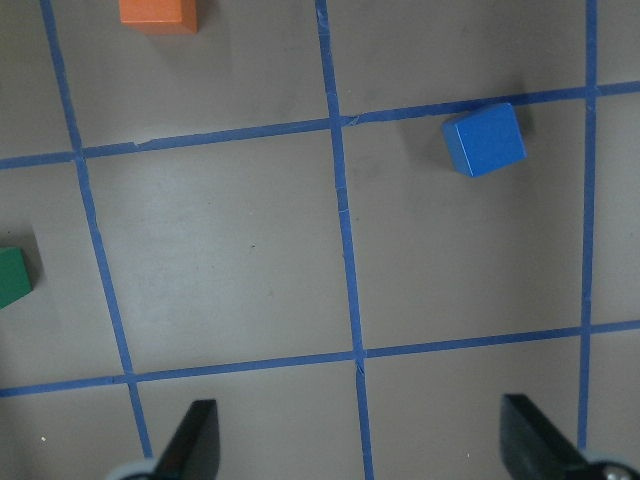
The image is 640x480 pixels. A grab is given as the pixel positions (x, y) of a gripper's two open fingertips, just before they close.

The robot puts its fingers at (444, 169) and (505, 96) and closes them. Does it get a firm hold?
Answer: Yes

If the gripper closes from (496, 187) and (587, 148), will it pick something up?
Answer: No

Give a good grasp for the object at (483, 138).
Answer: [[438, 159], [521, 119]]

